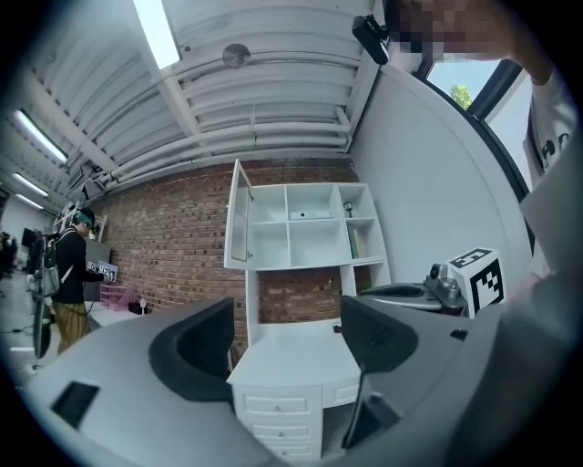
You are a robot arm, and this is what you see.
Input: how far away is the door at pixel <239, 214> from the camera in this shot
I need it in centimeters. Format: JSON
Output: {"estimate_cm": 82.1}
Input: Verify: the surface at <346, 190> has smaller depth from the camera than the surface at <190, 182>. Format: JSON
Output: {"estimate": true}
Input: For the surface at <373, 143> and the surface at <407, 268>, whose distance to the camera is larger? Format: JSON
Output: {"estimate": "surface at <373, 143>"}
